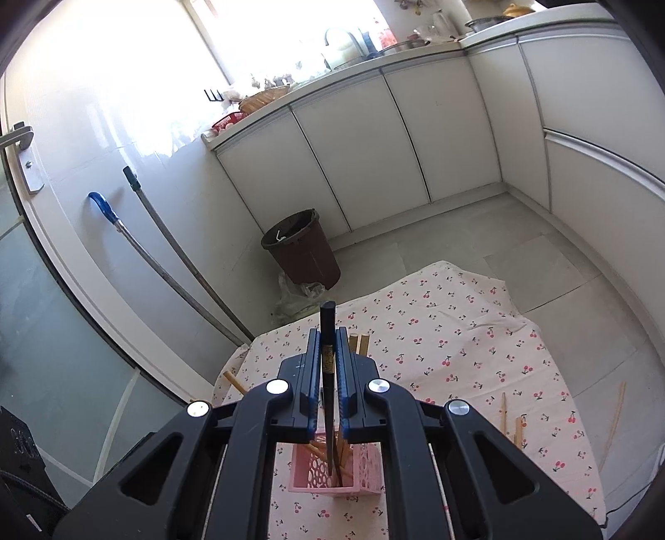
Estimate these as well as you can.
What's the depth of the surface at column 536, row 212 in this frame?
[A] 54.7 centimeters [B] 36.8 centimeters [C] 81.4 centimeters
[C]
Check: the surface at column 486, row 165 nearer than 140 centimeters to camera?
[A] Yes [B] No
[A]
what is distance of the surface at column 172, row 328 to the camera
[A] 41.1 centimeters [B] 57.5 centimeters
[B]
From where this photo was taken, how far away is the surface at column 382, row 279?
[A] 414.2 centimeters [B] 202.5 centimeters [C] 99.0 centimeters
[C]
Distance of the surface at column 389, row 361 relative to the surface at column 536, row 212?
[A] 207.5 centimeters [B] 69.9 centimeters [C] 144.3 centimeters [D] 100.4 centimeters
[D]
